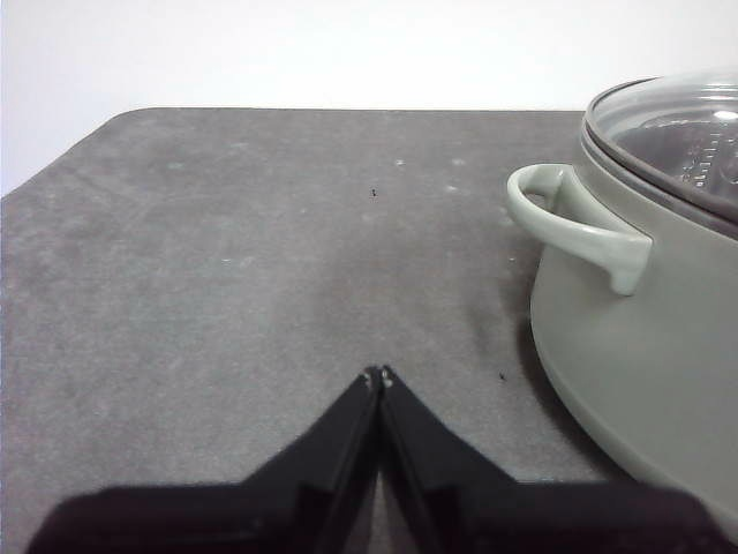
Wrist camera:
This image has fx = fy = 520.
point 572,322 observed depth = 23 centimetres
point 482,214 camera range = 47 centimetres
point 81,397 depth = 28 centimetres
